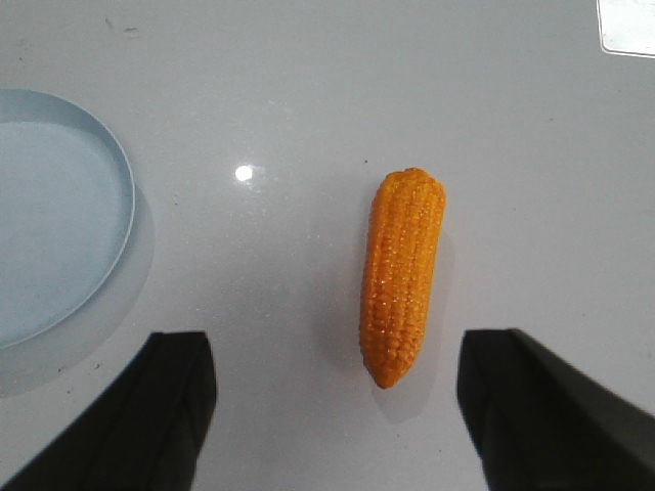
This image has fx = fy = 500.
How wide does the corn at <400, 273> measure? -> 1.6 inches
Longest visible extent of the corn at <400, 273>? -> 5.3 inches
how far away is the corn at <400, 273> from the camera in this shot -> 11.5 inches
